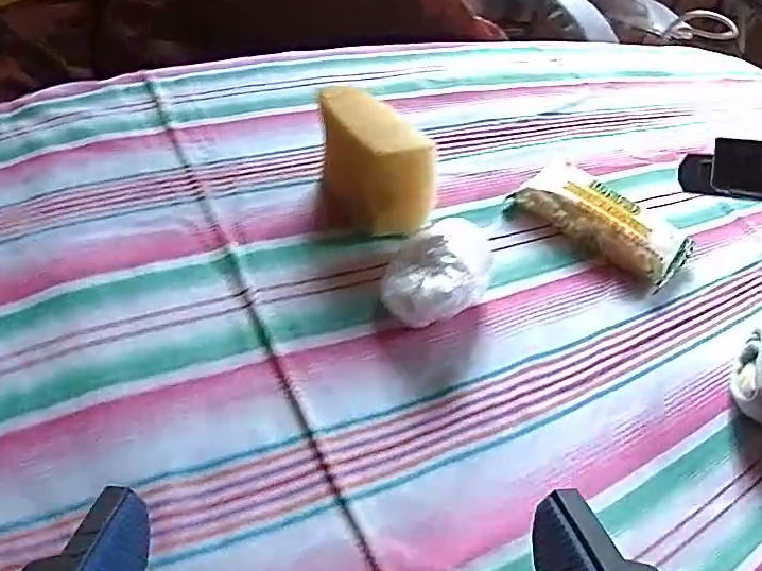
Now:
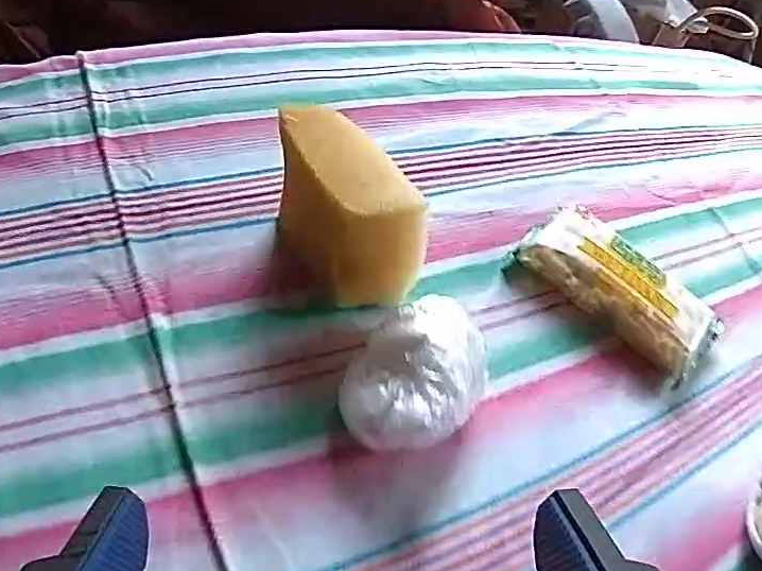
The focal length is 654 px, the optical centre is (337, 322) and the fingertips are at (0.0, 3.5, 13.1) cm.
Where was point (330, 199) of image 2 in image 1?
[363, 145]
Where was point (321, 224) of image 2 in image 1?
[356, 166]
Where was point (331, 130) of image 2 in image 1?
[359, 101]
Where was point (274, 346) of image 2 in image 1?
[326, 263]
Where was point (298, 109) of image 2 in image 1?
[333, 89]
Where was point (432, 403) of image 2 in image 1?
[452, 278]
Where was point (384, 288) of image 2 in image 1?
[409, 218]
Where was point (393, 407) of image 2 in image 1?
[422, 285]
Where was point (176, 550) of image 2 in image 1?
[262, 398]
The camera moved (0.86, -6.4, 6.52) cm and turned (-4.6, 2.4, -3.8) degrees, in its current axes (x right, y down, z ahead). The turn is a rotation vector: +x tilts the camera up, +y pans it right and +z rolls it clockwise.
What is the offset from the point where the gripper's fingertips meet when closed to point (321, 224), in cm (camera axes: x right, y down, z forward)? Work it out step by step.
Same point in image 1: (356, 166)
Lens distortion: small
With the camera's turn undone = (356, 166) rotated by (4.6, -2.4, 3.8) degrees = (341, 110)
Parallax in y = 110 - 224 = -114 px
Pixels from centre = 110 - 322 = -212 px
Depth = (focal length * move down - pixels from centre * move ahead) / parallax = (654 * (-6.4) - (-212) * 6.52) / (-114) = (-4185.6 - (-1382.24)) / (-114) = -2803.36 / (-114) = 24.6 cm
Right of the camera = (x - centre x) * depth / focal length = (321 - 337) * 24.6 / 654 = -0.6 cm
Down from the camera = (y - centre y) * depth / focal length = (224 - 322) * 24.6 / 654 = -3.7 cm
Offset = (right, down, depth) - fingertips = (-0.6, -3.7, 24.6) - (0.0, 3.5, 13.1) = (-0.6, -7.2, 11.5) cm
Would the fingertips close on that exact spot? no
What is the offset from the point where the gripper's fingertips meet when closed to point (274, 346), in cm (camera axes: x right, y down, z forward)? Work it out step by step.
Same point in image 1: (326, 263)
Lens distortion: small
With the camera's turn undone = (326, 263) rotated by (4.6, -2.4, 3.8) degrees = (304, 208)
Parallax in y = 208 - 346 = -138 px
Pixels from centre = 208 - 322 = -114 px
Depth = (focal length * move down - pixels from centre * move ahead) / parallax = (654 * (-6.4) - (-114) * 6.52) / (-138) = (-4185.6 - (-743.28)) / (-138) = -3442.32 / (-138) = 24.9 cm
Right of the camera = (x - centre x) * depth / focal length = (274 - 337) * 24.9 / 654 = -2.4 cm
Down from the camera = (y - centre y) * depth / focal length = (346 - 322) * 24.9 / 654 = 0.9 cm
Offset = (right, down, depth) - fingertips = (-2.4, 0.9, 24.9) - (0.0, 3.5, 13.1) = (-2.4, -2.6, 11.8) cm
Would the fingertips close on that exact spot? no
